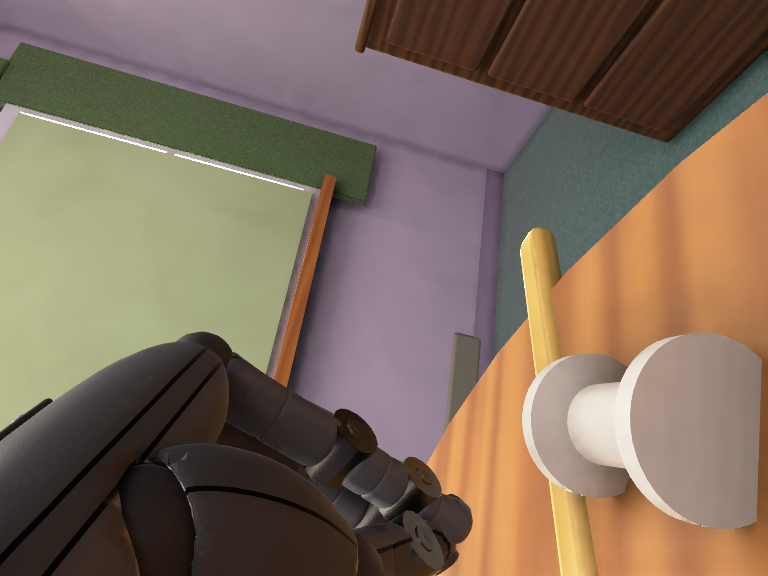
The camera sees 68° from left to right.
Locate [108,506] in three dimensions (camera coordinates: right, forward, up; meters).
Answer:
(-0.033, 0.068, -0.026)

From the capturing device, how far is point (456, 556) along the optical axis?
0.140 m

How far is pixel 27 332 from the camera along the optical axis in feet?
6.177

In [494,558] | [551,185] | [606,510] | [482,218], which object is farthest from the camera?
[482,218]

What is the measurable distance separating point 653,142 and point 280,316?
135.8cm

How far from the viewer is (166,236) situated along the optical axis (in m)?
2.150

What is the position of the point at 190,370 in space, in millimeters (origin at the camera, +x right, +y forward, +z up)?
(-34, 100, -14)

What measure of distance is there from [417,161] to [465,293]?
27.64 inches

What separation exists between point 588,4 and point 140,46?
1992 millimetres

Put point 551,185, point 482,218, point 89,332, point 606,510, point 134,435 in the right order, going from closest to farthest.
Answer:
1. point 134,435
2. point 606,510
3. point 89,332
4. point 551,185
5. point 482,218

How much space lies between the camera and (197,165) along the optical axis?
91.14 inches

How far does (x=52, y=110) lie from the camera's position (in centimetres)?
226.9

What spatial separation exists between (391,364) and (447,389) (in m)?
0.244

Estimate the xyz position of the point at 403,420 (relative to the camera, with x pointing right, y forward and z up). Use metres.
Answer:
(0.074, 2.156, -0.501)

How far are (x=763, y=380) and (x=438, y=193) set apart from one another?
2577 mm

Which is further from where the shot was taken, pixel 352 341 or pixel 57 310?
pixel 352 341

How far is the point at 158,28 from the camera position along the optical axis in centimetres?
234.9

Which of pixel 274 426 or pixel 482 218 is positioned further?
pixel 482 218

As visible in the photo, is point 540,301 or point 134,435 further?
point 540,301

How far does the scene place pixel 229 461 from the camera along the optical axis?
3.18 inches

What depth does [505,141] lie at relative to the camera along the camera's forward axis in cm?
262.4

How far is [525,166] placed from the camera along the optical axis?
2542 millimetres

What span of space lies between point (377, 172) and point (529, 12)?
1.456 meters
